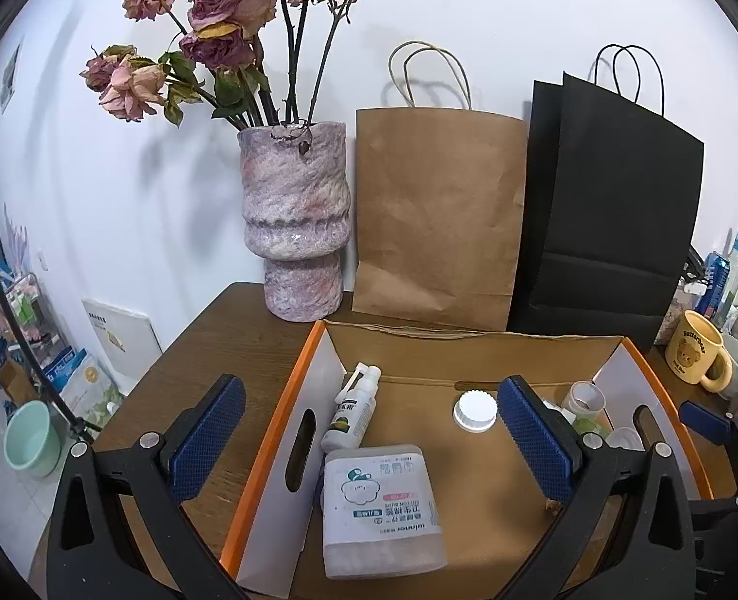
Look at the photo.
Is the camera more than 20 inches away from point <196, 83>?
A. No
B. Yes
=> A. No
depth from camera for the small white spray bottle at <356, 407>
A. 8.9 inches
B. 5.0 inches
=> A. 8.9 inches
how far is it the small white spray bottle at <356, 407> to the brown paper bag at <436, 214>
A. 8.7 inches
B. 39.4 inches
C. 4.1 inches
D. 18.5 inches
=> A. 8.7 inches
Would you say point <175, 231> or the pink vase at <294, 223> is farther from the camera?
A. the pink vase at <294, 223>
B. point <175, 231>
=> B. point <175, 231>
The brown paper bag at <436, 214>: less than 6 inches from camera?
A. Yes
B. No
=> B. No
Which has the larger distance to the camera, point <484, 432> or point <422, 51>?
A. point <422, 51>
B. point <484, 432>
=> A. point <422, 51>
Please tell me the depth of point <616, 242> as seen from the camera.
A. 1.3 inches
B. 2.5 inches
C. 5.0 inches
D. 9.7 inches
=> D. 9.7 inches
